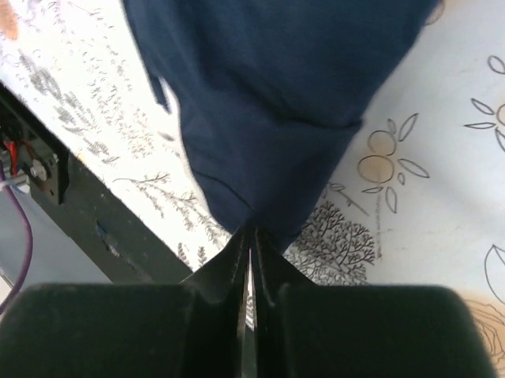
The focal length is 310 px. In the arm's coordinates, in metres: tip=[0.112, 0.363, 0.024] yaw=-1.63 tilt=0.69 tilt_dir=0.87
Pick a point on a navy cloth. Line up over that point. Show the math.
Navy cloth: at (274, 79)
Going straight down, the gripper lands at: (261, 222)
Offset right in the image ≈ 0.006 m
Offset up in the image ≈ 0.069 m
Image right, in the arm's axes = (cos(yaw), sin(yaw)) = (cos(-1.63), sin(-1.63)) = (-0.059, -0.998)
Image up, in the arm's axes = (-sin(yaw), cos(yaw)) = (0.998, -0.059)
Move = offset right × image right + offset up × image up = 0.006 × (-0.059, -0.998) + 0.069 × (0.998, -0.059) = (0.069, -0.010) m
Goal = tip + move = (0.112, 0.363) + (0.069, -0.010) = (0.181, 0.353) m
Length of the move = √(0.069² + (-0.010)²) = 0.070 m
Lined up already (within 0.02 m)? 0.070 ≥ 0.02, so no
